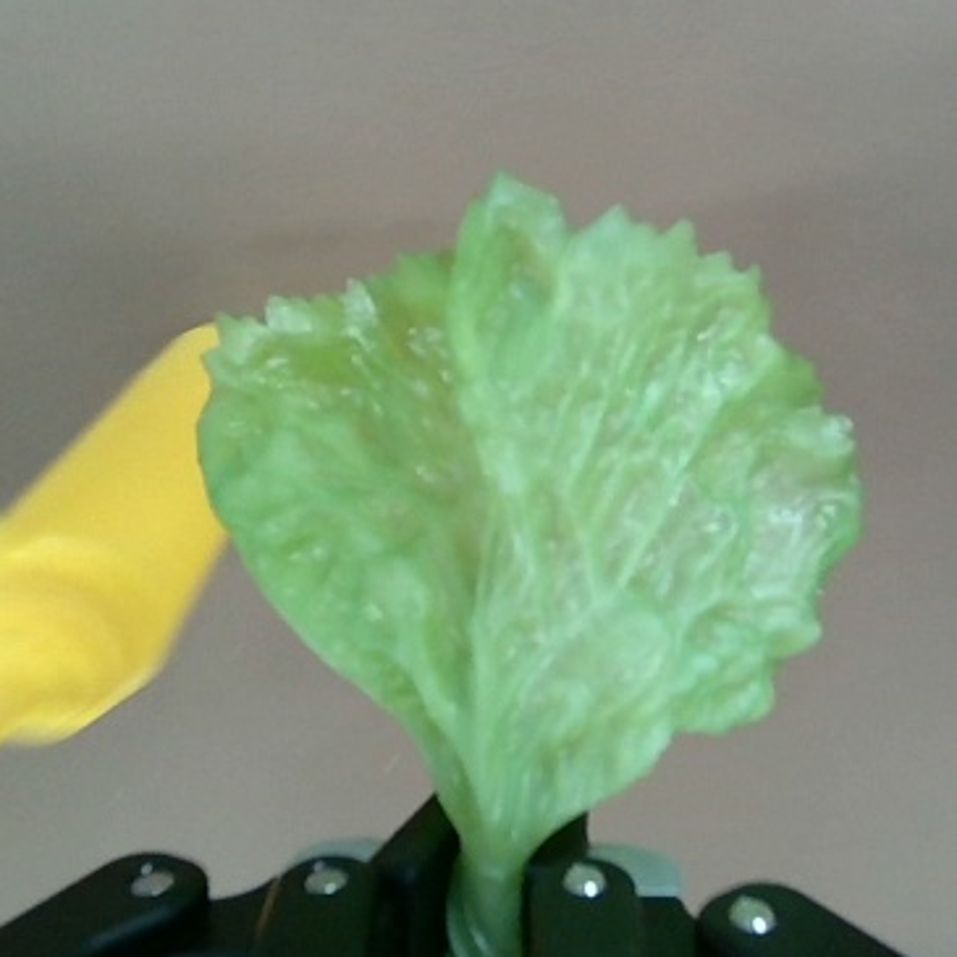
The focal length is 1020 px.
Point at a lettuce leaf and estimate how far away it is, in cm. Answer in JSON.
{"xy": [533, 478], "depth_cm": 14.4}
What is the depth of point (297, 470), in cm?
14.1
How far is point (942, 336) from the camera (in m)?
0.34
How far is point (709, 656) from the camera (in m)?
0.15
